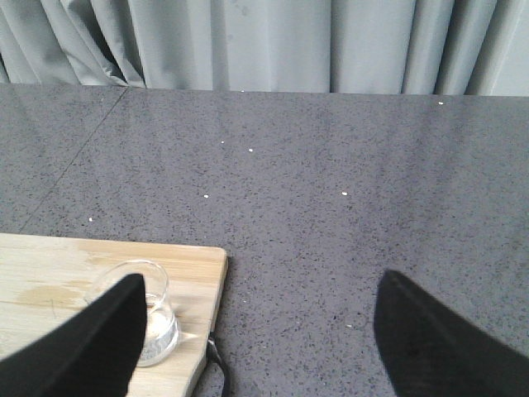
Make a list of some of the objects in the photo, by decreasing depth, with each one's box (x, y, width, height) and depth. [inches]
gray curtain: [0, 0, 529, 95]; 23.7 in
light wooden board: [0, 233, 227, 164]; 13.4 in

